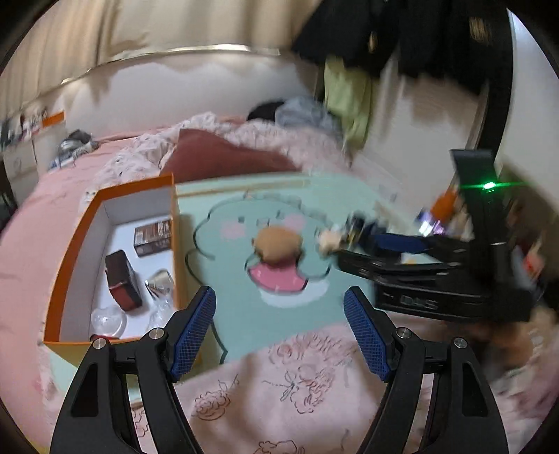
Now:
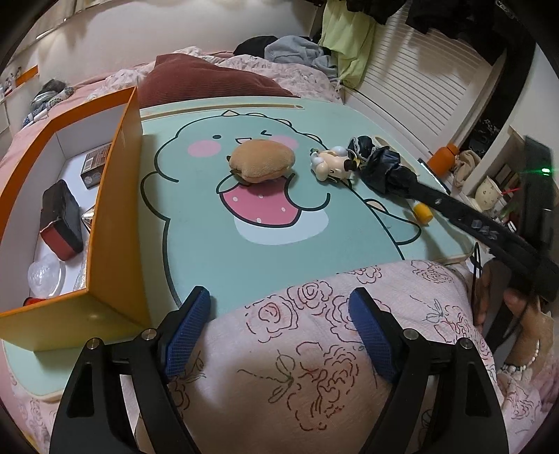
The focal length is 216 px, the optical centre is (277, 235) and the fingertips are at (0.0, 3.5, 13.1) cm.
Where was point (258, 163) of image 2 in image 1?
[275, 247]
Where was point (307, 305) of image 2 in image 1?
[309, 345]
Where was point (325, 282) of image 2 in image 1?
[323, 330]
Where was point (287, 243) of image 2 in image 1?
[297, 306]
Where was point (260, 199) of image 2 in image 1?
[278, 272]
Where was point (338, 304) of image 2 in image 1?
[332, 344]
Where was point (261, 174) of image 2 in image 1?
[277, 255]
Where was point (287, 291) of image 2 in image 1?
[296, 337]
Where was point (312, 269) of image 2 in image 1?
[315, 324]
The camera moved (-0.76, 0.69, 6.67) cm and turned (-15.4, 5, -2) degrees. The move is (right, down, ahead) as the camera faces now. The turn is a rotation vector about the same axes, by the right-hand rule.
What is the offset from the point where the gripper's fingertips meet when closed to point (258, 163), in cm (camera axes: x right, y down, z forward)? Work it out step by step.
In image 1: (275, 247)
Lens distortion: too large to triangulate
Depth ≈ 16.6 cm
Right of the camera ≈ -1.5 cm
Down from the camera ≈ -5.8 cm
Offset = (right, down, depth) - fingertips = (-1.5, -5.8, 16.6) - (0.0, 3.5, 13.1) = (-1.5, -9.3, 3.5) cm
Is that point where the fingertips would close? no
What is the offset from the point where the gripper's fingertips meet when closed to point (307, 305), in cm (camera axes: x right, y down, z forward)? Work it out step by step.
In image 1: (309, 345)
Lens distortion: too large to triangulate
Depth ≈ 11.2 cm
Right of the camera ≈ 1.6 cm
Down from the camera ≈ 3.8 cm
Offset = (right, down, depth) - fingertips = (1.6, 3.8, 11.2) - (0.0, 3.5, 13.1) = (1.6, 0.3, -1.9) cm
Is that point where the fingertips would close? yes
